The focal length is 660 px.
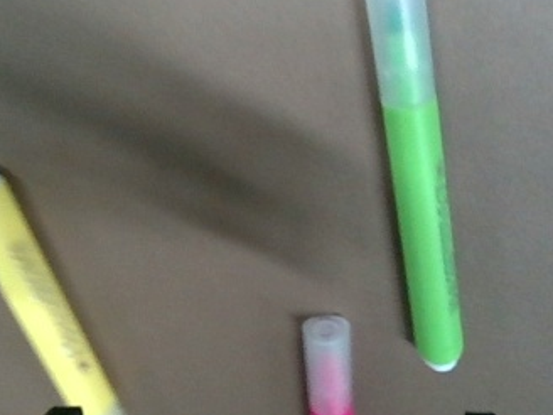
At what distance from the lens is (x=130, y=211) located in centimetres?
20.4

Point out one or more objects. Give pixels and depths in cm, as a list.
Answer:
- green marker (420, 191): 18.4 cm
- yellow marker (42, 317): 21.1 cm

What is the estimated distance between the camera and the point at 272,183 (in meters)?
0.20

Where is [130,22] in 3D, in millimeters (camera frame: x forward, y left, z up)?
(176, 39, 49)

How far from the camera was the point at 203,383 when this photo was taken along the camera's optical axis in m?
0.24

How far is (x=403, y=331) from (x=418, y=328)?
0.01 m

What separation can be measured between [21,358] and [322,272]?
0.11 m

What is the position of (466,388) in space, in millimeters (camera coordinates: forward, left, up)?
(235, -69, -66)

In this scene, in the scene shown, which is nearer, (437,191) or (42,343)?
(437,191)

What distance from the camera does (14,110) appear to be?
189 millimetres

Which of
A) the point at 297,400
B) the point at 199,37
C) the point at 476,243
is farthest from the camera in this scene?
the point at 297,400

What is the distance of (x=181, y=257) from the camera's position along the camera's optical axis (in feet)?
0.69

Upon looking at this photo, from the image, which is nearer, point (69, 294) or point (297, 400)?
point (69, 294)

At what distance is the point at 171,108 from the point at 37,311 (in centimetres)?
7.9

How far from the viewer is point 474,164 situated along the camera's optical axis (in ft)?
0.63

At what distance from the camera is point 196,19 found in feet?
0.57

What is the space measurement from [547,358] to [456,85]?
0.11m

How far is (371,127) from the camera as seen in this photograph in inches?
7.36
